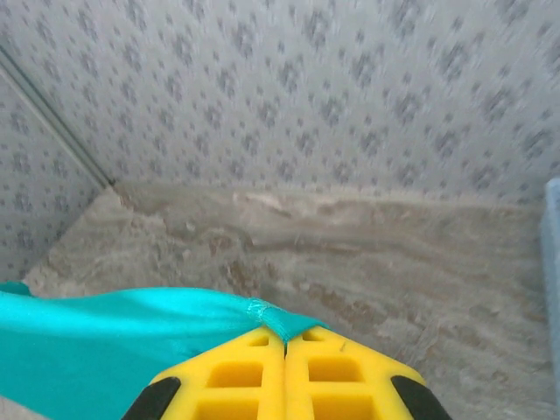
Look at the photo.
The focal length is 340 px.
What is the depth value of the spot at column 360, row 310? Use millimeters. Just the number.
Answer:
480
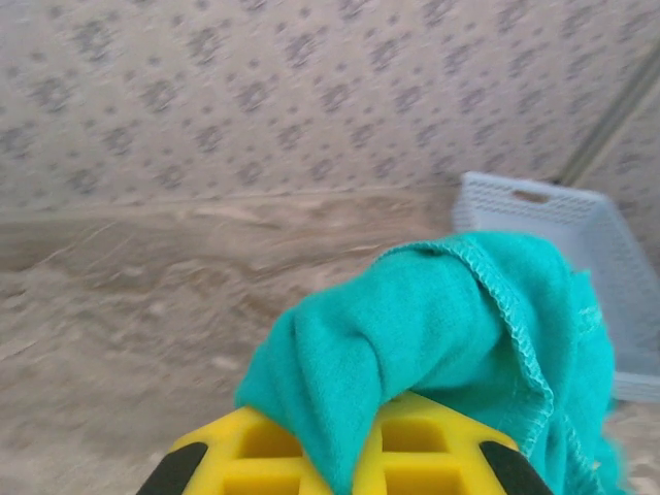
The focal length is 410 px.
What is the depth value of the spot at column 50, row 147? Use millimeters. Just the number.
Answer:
511
